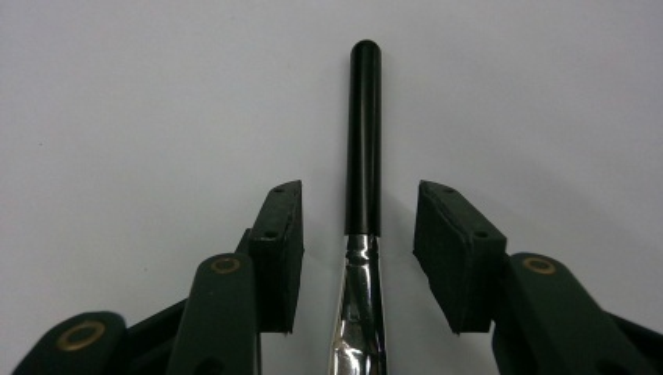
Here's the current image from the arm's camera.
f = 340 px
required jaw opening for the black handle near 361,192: 1.0 cm
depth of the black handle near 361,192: 11.1 cm
